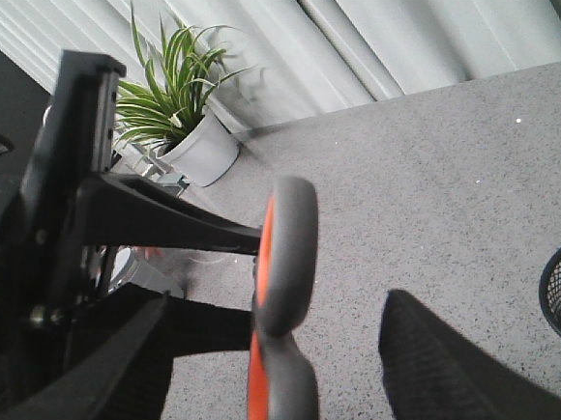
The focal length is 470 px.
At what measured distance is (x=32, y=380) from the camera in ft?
0.584

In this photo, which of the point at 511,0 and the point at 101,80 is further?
the point at 511,0

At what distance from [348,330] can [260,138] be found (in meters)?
0.750

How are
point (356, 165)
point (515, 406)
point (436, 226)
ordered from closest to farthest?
1. point (515, 406)
2. point (436, 226)
3. point (356, 165)

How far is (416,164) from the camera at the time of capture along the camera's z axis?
0.634 meters

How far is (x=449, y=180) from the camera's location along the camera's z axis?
0.567m

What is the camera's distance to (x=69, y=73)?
6.84 inches

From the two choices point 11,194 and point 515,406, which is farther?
point 11,194

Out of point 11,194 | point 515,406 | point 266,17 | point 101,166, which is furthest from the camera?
point 266,17

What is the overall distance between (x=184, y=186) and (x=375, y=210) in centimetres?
77.3

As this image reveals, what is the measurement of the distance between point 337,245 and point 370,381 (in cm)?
21.7

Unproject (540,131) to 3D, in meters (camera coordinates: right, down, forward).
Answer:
(0.282, -0.085, 0.519)

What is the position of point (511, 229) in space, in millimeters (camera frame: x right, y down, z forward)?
(220, 18, 456)

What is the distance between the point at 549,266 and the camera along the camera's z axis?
0.961ft

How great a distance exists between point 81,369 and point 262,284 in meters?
0.046

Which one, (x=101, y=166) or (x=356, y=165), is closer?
(x=101, y=166)

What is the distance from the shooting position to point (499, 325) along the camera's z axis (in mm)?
398

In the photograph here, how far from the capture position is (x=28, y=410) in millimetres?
71

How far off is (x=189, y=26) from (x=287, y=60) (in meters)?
0.244

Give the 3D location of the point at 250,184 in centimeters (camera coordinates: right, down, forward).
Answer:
(-6.3, -5.3, 100.0)

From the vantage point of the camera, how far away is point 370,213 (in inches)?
24.70

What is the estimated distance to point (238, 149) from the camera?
3.958ft

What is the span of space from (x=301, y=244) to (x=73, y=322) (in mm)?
115
